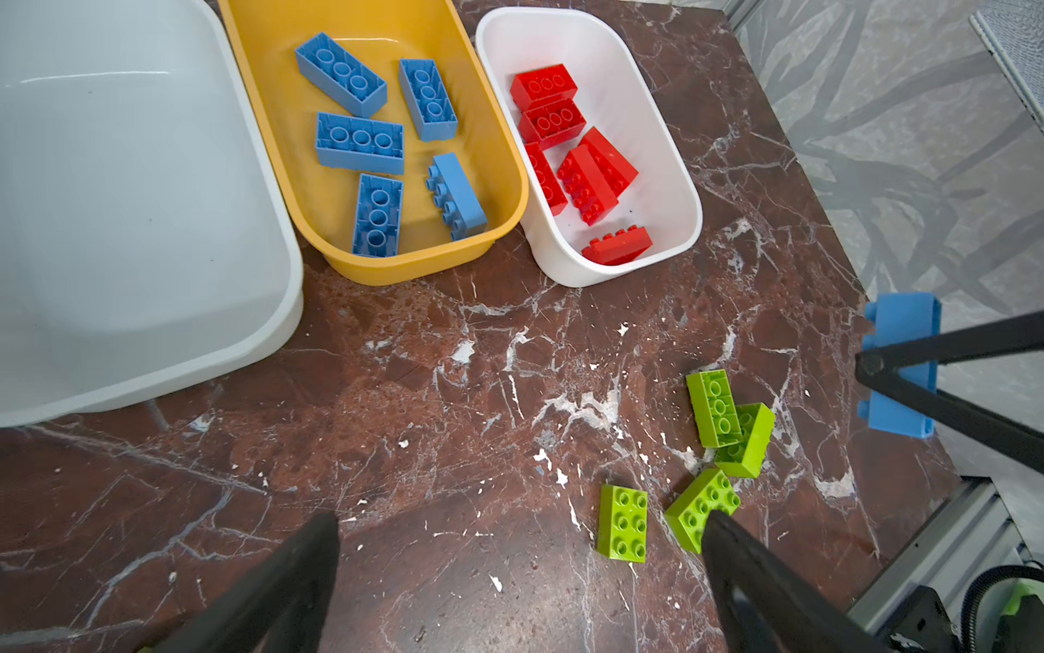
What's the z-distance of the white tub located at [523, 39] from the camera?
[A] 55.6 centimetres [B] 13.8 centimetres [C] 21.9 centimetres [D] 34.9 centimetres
D

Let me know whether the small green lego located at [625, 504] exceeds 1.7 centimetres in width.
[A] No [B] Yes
B

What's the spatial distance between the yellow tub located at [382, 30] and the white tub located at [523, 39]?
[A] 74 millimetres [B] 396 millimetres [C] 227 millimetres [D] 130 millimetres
D

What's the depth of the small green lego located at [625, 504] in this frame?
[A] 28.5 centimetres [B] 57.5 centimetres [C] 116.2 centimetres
A

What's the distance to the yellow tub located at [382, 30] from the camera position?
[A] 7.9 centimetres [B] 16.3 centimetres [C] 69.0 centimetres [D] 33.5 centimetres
D

